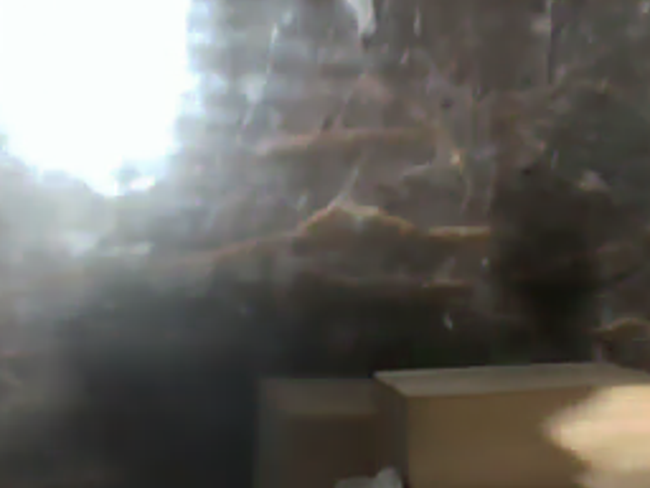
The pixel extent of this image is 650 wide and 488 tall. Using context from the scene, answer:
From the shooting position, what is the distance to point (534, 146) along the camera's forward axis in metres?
0.313

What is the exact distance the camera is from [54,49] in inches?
11.33

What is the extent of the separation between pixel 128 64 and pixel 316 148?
0.053 m

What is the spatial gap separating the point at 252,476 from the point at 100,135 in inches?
3.82

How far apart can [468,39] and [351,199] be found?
0.054 metres

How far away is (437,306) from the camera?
311mm

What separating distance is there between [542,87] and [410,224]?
0.053m

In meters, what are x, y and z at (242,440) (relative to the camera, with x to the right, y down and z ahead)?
(-0.022, 0.052, 0.303)

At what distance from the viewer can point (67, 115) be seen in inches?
11.39

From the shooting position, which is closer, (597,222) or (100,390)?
(100,390)

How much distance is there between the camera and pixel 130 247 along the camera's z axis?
0.294 metres

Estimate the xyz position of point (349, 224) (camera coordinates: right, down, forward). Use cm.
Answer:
(0.6, -0.5, 30.4)

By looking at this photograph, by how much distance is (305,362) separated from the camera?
304 millimetres

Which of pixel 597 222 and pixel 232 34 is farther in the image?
pixel 597 222

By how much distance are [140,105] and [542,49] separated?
0.109 meters

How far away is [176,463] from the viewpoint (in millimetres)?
300

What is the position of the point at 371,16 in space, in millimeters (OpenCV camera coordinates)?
(12, -60, 302)

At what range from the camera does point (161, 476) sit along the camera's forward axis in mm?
300

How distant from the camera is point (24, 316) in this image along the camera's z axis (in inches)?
11.43

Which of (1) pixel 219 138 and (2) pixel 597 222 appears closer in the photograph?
(1) pixel 219 138

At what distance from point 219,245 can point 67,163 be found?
4.3cm
